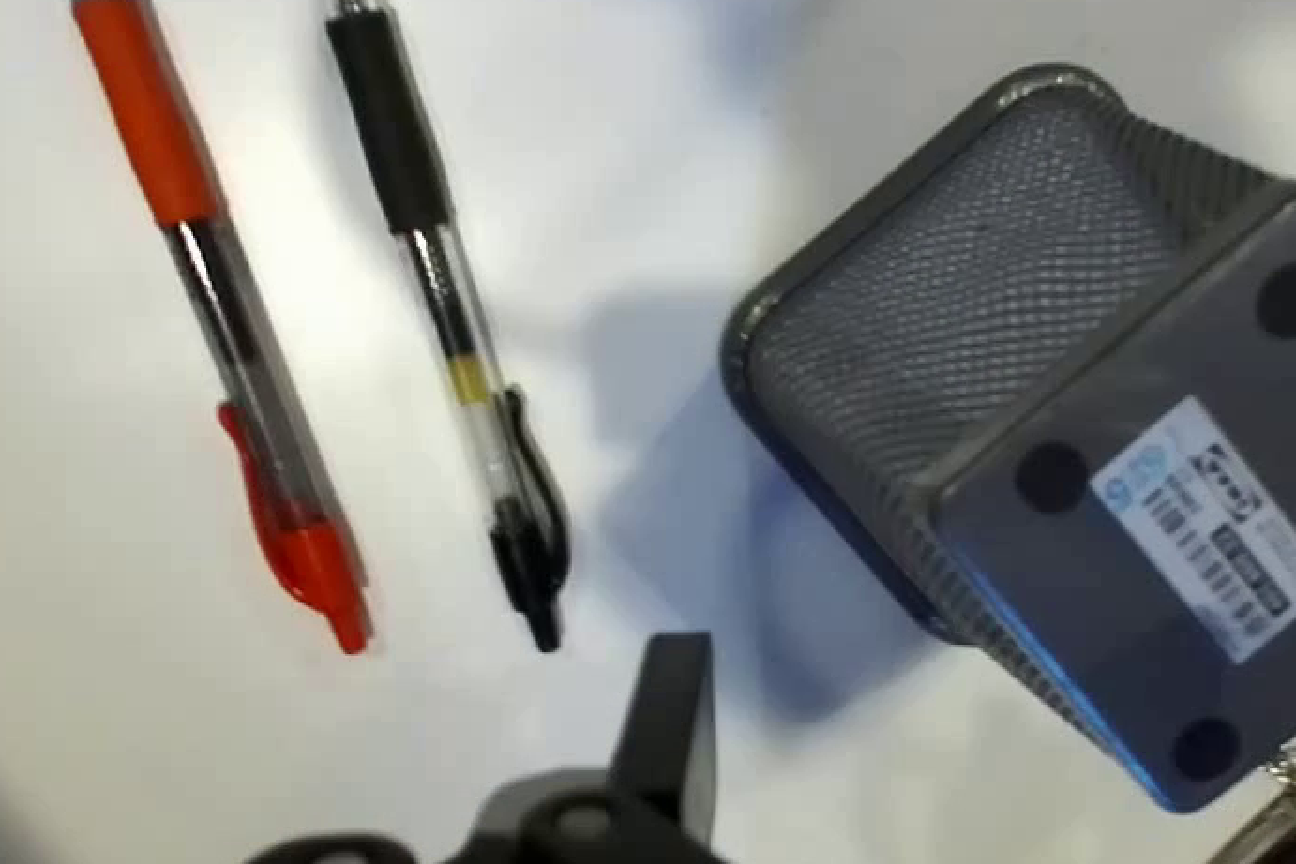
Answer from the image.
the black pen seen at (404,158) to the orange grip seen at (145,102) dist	4.3 centimeters
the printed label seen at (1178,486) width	1.8 centimeters
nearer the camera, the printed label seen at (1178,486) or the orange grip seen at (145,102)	The printed label
